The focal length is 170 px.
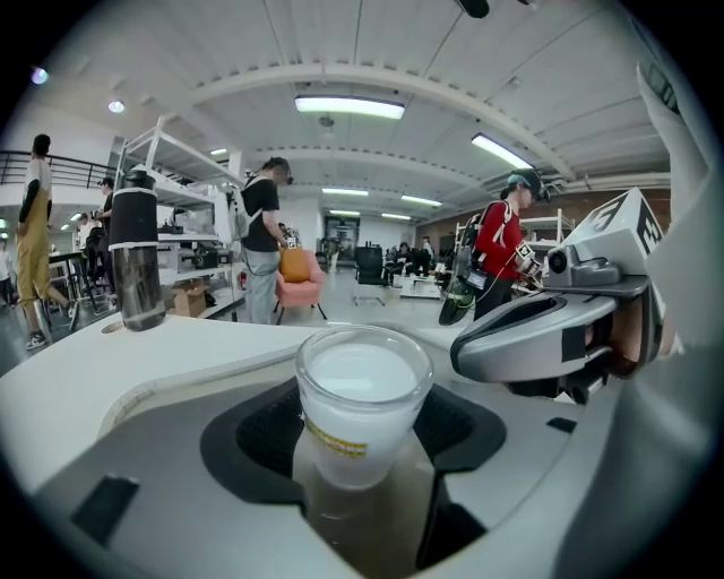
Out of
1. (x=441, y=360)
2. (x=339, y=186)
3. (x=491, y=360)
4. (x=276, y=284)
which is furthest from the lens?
(x=339, y=186)

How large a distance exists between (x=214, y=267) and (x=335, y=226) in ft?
12.084

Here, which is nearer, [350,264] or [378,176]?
[378,176]

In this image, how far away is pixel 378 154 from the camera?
2867 millimetres

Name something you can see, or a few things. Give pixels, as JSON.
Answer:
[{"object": "cup", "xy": [362, 408]}]

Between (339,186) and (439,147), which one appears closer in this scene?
(439,147)

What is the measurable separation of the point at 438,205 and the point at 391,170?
1.797 meters

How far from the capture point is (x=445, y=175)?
307.9 cm

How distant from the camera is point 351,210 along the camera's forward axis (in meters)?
4.787

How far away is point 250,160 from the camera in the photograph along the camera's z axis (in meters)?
2.665

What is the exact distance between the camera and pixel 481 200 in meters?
3.929

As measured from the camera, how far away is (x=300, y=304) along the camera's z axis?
6.370 ft

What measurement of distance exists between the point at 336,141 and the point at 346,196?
6.959 ft

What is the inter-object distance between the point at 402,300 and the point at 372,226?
2.621 meters

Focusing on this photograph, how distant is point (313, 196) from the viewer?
4670 mm

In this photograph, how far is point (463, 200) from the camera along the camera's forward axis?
14.126ft

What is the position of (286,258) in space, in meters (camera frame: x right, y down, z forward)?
(-0.925, -0.425, 2.036)

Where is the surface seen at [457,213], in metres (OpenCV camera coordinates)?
(3.059, -2.497, 4.715)
